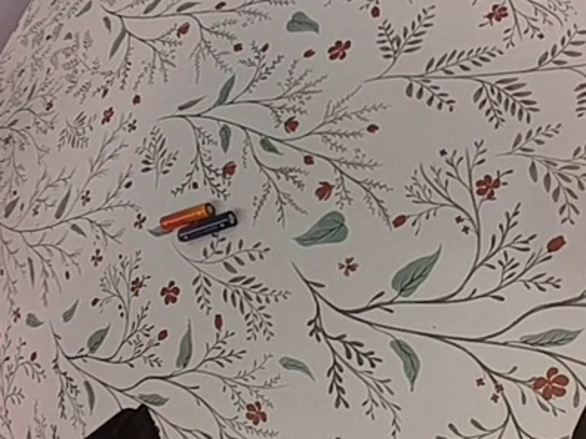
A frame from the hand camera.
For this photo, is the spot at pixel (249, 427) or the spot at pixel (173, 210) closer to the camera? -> The spot at pixel (249, 427).
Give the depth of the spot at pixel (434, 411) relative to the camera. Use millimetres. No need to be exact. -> I'd estimate 231 mm.
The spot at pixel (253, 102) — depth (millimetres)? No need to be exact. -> 350 mm.
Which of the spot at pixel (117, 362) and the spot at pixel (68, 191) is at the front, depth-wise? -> The spot at pixel (117, 362).
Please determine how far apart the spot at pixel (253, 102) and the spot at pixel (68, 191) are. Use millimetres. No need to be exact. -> 211 mm or so.
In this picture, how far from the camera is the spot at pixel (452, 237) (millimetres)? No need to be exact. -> 251 mm or so.
